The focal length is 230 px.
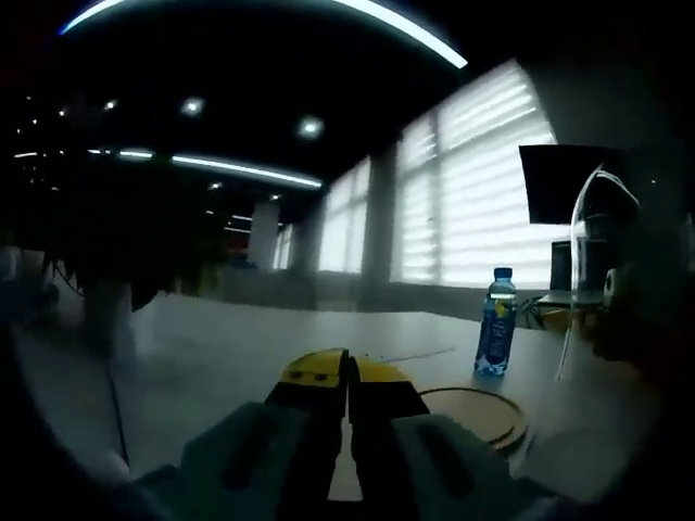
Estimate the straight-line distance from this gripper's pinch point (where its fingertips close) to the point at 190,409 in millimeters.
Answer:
211

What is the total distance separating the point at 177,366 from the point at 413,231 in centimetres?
216.1

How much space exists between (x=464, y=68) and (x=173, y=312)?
2.902 metres

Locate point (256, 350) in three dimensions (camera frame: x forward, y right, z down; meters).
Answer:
(0.408, -0.193, 0.203)

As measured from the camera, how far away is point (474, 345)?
55.1 centimetres

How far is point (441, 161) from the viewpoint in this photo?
1.920 m

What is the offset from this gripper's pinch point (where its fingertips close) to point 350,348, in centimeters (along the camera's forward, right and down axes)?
(38.5, -0.1, 18.3)

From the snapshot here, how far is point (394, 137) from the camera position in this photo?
2.670 m

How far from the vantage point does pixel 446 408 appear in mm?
216

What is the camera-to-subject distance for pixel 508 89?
118.5 cm

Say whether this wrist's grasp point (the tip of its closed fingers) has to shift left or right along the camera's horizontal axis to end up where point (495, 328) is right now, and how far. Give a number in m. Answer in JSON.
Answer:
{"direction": "right", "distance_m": 0.266}

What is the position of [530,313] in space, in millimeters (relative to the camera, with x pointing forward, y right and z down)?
(794, 830, 291)

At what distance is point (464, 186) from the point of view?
1666 mm

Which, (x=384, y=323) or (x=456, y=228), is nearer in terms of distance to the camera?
(x=384, y=323)

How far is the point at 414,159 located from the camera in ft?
7.530

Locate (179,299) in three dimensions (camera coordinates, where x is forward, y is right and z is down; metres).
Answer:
(0.708, -0.682, 0.193)

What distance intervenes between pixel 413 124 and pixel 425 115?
21.4 centimetres

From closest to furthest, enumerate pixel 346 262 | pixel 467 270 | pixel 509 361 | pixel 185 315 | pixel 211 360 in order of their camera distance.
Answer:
pixel 211 360, pixel 509 361, pixel 185 315, pixel 467 270, pixel 346 262

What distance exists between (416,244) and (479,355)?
180.9cm

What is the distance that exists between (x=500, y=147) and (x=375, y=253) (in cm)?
181.2

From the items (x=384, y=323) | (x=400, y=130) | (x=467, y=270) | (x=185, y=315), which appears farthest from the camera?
(x=400, y=130)

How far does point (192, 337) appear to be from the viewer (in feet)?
1.226

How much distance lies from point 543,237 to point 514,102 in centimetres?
108.6

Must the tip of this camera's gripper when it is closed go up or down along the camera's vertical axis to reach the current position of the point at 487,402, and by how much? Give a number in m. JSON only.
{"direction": "down", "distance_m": 0.152}

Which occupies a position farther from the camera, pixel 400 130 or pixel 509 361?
pixel 400 130

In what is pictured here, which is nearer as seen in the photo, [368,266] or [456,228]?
[456,228]

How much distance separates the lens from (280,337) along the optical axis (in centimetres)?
53.5
